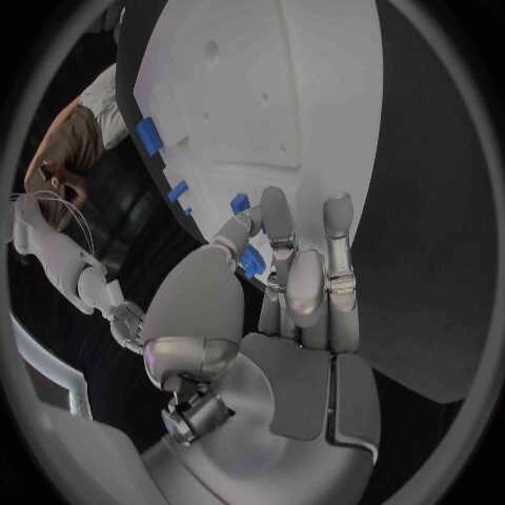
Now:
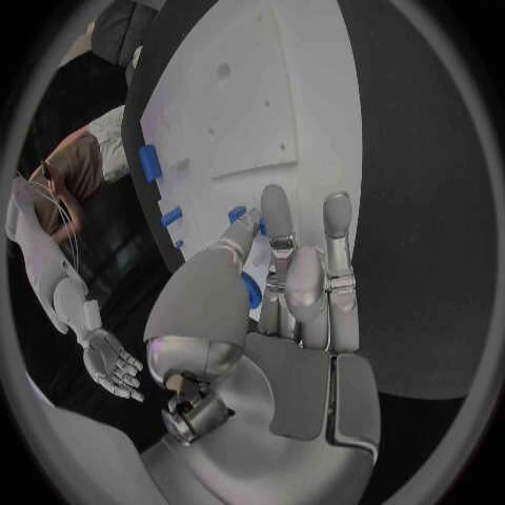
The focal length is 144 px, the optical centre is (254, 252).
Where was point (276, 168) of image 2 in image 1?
[277, 164]
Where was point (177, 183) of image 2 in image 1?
[180, 156]
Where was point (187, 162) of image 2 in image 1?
[187, 139]
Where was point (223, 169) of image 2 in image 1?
[223, 156]
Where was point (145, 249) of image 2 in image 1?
[157, 205]
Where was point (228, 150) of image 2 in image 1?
[226, 139]
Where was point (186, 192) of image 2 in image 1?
[190, 166]
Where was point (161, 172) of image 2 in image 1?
[162, 143]
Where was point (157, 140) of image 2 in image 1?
[153, 113]
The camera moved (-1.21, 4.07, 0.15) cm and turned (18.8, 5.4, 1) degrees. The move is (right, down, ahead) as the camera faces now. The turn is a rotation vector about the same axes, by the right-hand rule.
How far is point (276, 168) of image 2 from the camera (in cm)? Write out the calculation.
Same point in image 1: (277, 164)
Lens distortion: too large to triangulate
Depth ~ 11.9 cm
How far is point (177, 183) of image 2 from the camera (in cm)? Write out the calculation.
Same point in image 1: (180, 156)
Lens distortion: too large to triangulate
Depth ~ 22.4 cm
